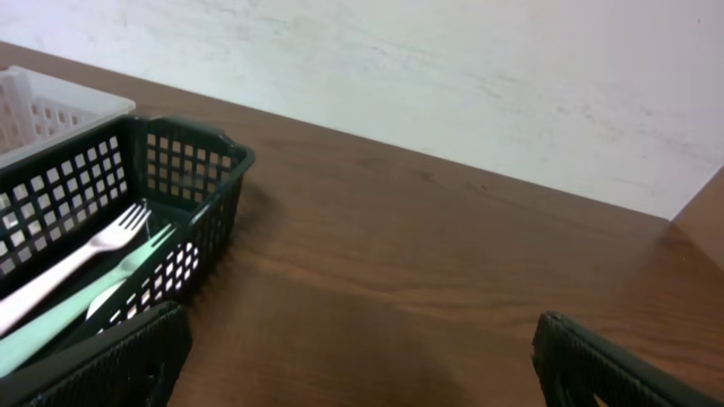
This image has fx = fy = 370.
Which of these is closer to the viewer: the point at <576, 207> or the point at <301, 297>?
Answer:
It's the point at <301, 297>.
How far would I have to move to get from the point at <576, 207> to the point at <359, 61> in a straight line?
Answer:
Around 0.419 meters.
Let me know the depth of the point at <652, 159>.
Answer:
Looks like 0.589 meters.
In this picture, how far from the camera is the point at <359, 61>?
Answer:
It's about 0.556 meters away.
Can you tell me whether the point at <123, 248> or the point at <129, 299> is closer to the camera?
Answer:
That's the point at <129, 299>.
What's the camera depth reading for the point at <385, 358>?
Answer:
0.283 meters from the camera.
